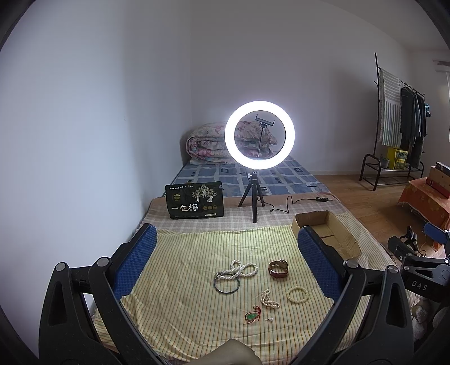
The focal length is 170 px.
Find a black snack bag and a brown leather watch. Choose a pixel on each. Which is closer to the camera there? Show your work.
Black snack bag: at (194, 201), depth ≈ 69.8 cm
Brown leather watch: at (278, 269), depth ≈ 44.7 cm
Depths: 44.7 < 69.8
Closer to the camera: brown leather watch
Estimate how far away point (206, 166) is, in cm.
139.6
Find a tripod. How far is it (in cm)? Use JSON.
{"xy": [254, 191], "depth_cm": 69.8}
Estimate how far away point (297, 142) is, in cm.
188.0
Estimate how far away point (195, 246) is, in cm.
54.8
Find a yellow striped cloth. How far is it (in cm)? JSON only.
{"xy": [182, 280], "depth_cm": 41.5}
